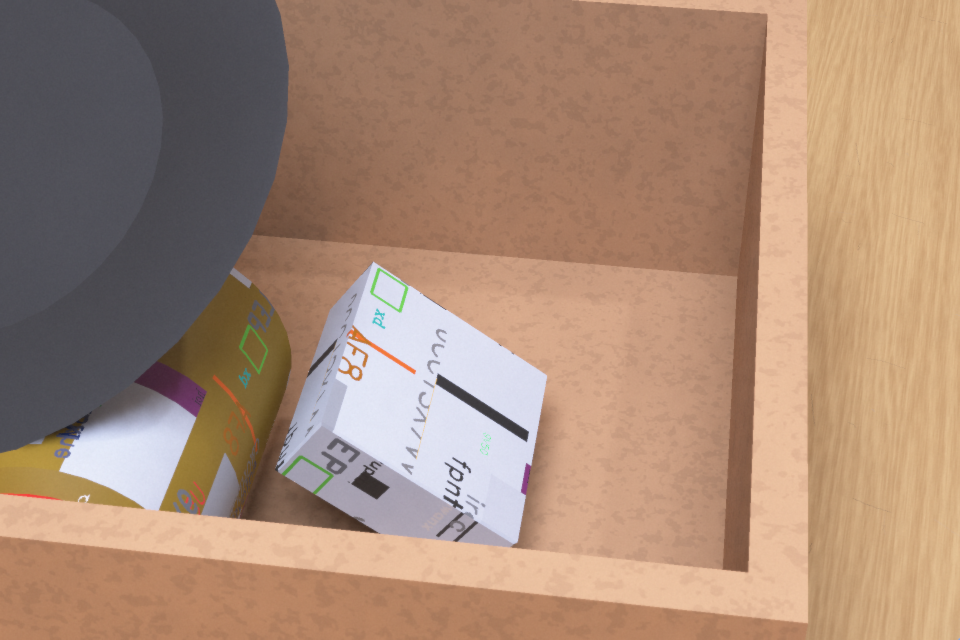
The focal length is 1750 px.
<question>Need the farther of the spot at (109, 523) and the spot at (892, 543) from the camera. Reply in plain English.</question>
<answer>The spot at (892, 543) is further.</answer>
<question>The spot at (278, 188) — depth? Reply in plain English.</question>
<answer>Looks like 0.699 meters.</answer>
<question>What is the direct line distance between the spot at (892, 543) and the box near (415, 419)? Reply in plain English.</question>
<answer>I get 0.166 meters.</answer>
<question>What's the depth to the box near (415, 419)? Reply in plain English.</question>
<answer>The camera is 0.554 meters from the box near (415, 419).</answer>
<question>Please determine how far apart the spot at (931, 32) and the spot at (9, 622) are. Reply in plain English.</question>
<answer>Straight line: 0.577 meters.</answer>
